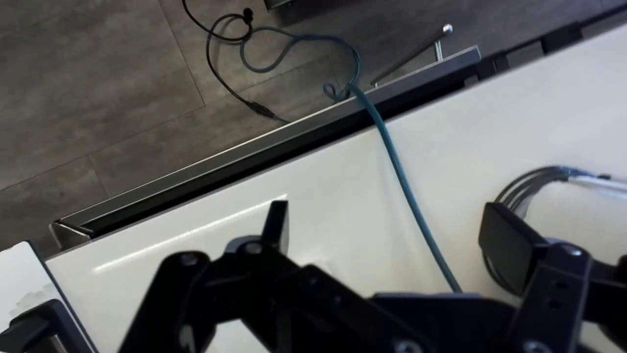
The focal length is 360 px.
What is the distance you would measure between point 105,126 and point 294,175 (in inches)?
42.97

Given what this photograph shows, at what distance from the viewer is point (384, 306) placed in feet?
0.28

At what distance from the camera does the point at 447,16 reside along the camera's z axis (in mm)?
1205

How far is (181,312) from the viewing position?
0.285 feet

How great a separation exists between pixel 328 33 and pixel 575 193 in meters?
1.00

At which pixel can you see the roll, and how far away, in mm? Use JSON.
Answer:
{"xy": [577, 215], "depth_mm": 371}

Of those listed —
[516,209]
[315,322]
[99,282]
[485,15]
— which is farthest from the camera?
[485,15]

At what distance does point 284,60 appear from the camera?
121.7 centimetres

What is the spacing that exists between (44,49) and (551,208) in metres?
1.49

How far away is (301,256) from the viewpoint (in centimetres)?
43.6

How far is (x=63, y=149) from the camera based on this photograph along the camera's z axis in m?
1.25

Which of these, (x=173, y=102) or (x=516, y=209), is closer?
(x=516, y=209)

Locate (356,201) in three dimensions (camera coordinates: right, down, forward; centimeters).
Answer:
(4.8, 2.8, 42.7)

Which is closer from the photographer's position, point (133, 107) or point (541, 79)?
point (541, 79)

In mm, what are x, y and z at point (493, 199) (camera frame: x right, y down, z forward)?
(209, 25, 425)

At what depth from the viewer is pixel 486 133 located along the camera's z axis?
41.5 centimetres

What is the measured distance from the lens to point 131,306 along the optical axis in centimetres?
44.6

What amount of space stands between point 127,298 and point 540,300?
0.47 meters
